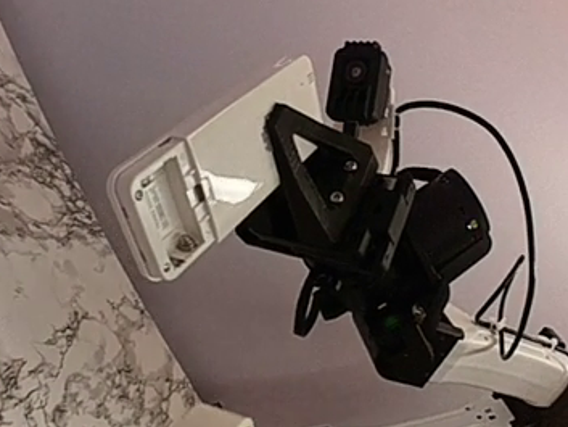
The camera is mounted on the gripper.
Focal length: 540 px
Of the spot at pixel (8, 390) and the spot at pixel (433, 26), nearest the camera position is the spot at pixel (8, 390).
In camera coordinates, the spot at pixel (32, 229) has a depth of 49 cm.
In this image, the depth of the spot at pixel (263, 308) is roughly 71 cm.
